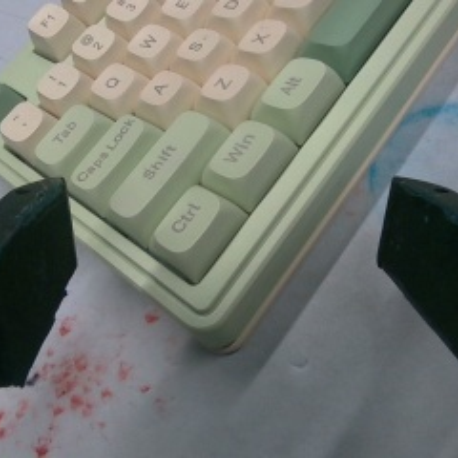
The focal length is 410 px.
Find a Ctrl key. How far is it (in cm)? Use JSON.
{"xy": [205, 220], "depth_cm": 10.3}
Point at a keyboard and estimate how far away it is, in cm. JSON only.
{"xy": [210, 111], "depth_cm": 12.0}
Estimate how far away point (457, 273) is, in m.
0.077
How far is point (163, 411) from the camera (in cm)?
11.5
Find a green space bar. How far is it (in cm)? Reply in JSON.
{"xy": [353, 25], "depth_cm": 11.4}
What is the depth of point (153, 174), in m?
0.114
